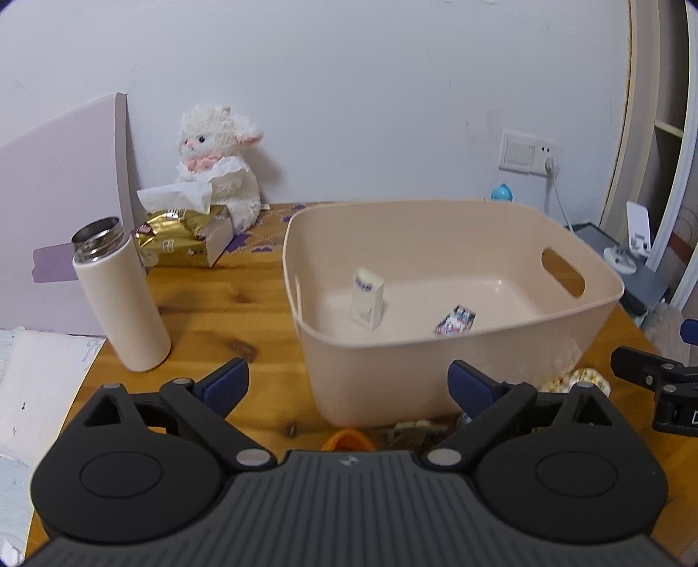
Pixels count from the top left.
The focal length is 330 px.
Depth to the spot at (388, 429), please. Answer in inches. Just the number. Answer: 9.6
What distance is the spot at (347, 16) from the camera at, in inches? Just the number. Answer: 16.9
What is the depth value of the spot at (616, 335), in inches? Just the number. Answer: 13.1
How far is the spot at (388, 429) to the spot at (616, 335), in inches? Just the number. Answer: 13.8
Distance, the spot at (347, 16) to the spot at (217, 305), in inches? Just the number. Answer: 20.8
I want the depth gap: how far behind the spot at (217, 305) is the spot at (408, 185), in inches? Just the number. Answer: 9.7
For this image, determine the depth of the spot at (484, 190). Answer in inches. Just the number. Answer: 25.4
